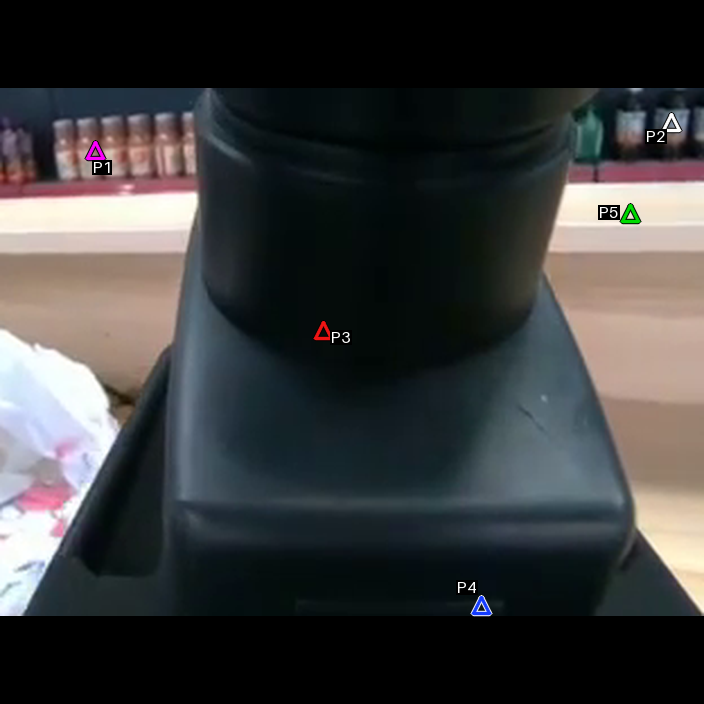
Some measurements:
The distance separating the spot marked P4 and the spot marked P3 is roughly 0.03 metres.
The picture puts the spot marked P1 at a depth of 2.02 metres.
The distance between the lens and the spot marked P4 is 0.06 metres.
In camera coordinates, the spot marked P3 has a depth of 0.07 metres.
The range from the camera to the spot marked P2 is 1.82 metres.
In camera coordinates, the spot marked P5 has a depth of 0.54 metres.
